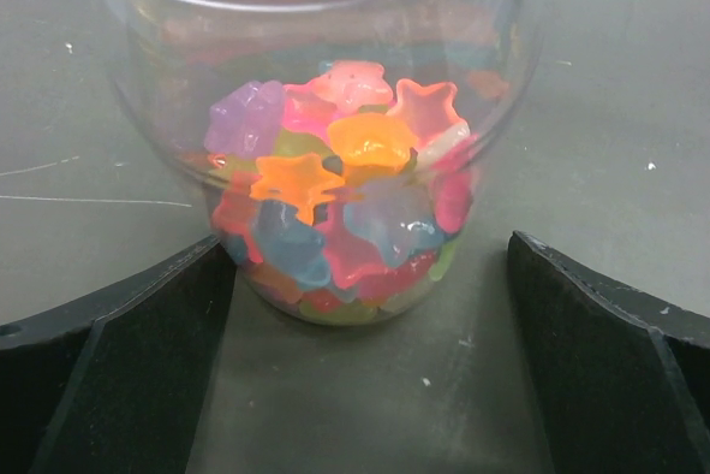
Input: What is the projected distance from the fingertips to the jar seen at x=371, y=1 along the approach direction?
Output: About 13.2 cm along the axis.
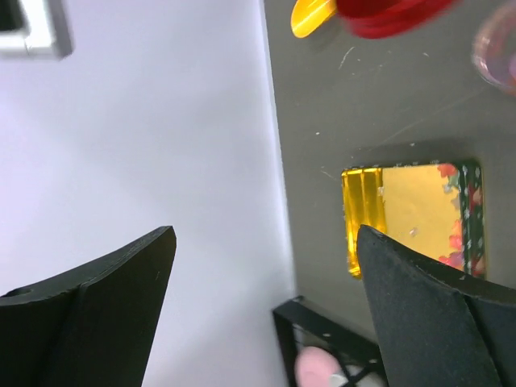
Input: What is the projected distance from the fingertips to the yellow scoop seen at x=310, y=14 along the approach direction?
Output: About 43.4 cm along the axis.
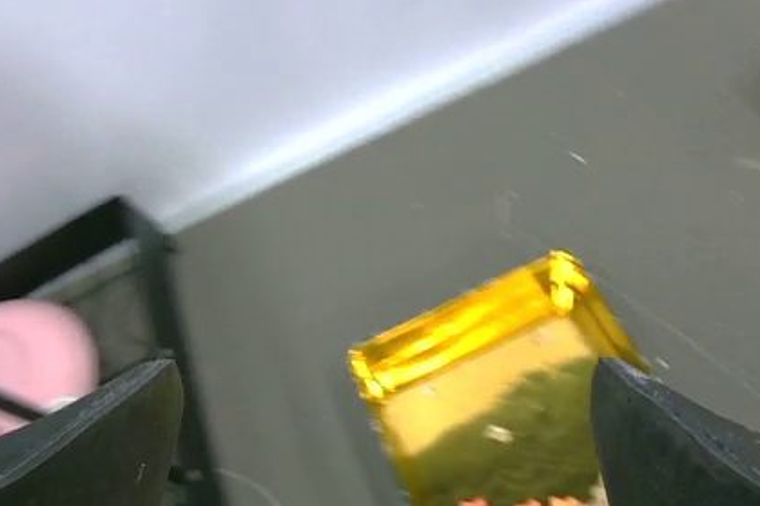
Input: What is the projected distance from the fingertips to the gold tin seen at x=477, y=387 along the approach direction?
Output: About 18.3 cm along the axis.
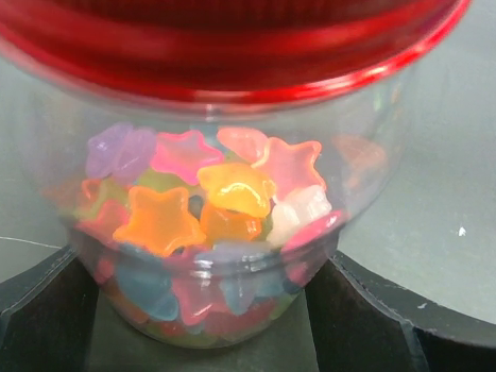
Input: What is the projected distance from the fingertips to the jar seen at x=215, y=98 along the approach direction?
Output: About 7.9 cm along the axis.
